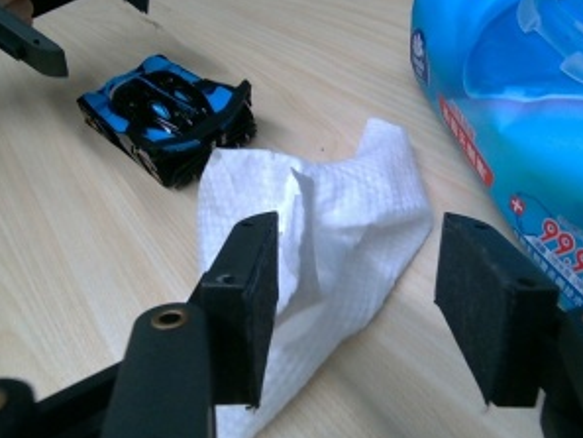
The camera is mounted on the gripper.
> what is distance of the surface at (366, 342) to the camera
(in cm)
Roughly 15.4 centimetres.
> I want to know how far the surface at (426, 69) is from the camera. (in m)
Roughly 0.206 metres.
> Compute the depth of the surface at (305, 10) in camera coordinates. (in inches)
Roughly 14.2 inches.
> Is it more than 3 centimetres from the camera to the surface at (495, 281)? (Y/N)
Y.
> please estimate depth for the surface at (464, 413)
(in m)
Roughly 0.130 metres.
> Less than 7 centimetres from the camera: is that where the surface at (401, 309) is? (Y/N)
N.
